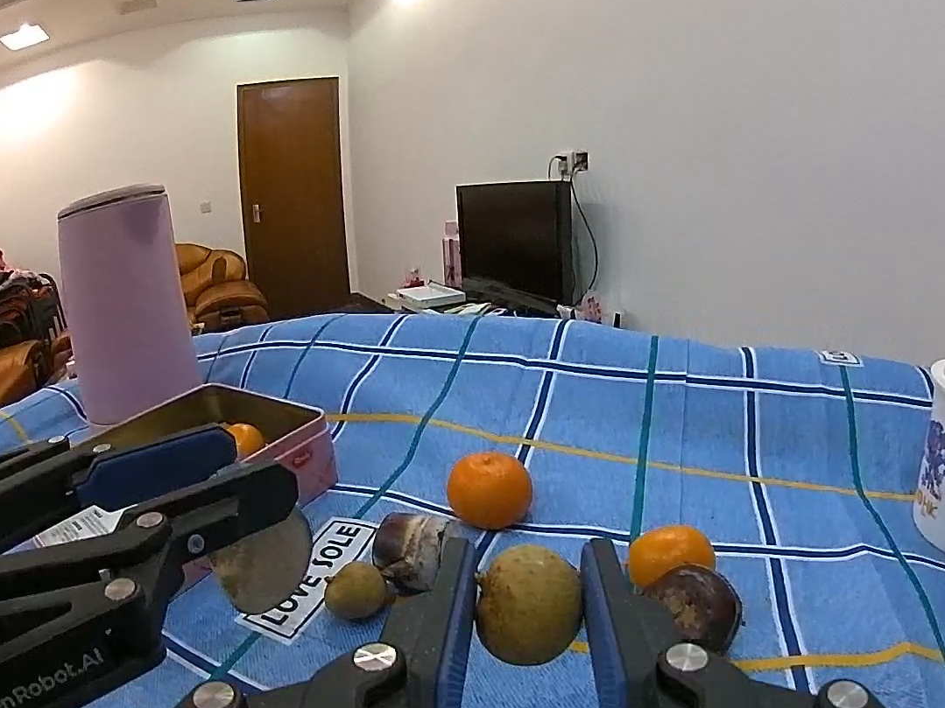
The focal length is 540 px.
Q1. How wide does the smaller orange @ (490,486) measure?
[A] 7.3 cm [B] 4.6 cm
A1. B

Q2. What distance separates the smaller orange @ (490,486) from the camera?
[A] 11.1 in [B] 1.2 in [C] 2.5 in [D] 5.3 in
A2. A

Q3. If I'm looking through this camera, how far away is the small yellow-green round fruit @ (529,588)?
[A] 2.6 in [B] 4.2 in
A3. B

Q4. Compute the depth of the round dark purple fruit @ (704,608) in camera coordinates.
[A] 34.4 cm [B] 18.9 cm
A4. B

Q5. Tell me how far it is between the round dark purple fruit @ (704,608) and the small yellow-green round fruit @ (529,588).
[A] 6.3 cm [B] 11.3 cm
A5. B

